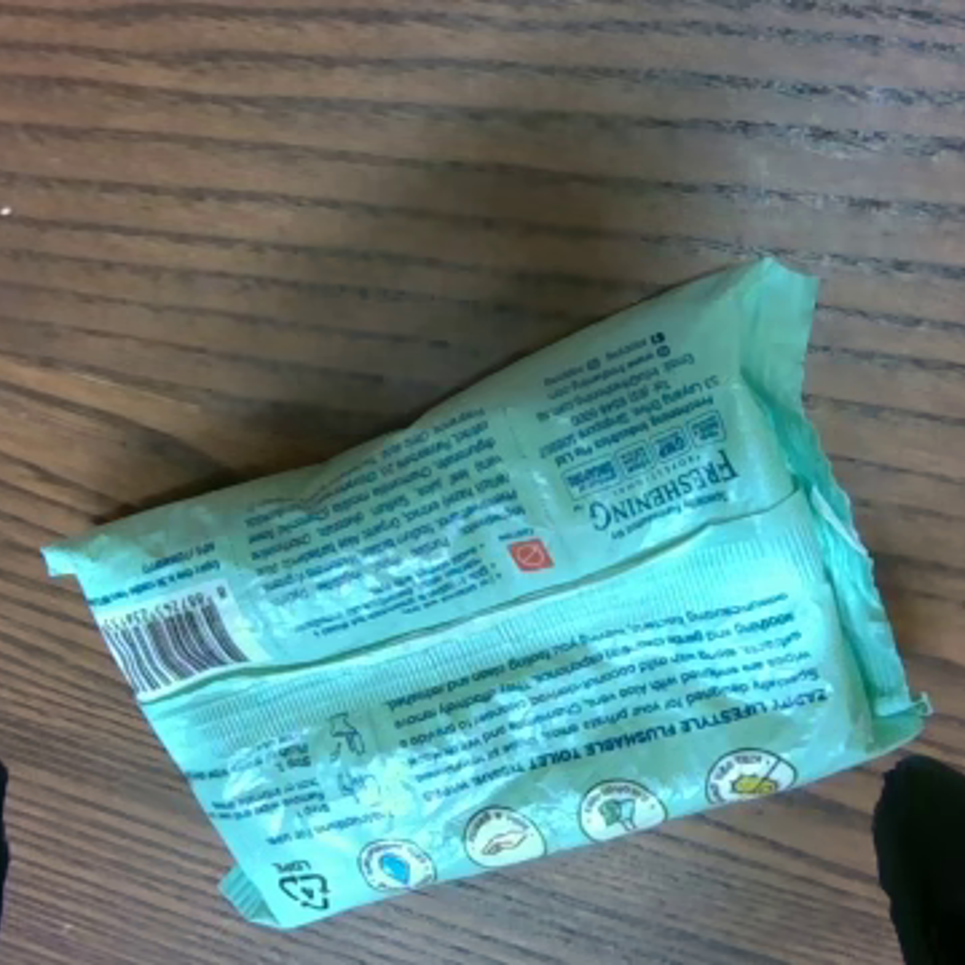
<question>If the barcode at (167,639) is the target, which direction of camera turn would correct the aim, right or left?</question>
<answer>left</answer>
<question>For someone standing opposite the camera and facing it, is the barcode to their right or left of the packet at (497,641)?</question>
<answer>right</answer>
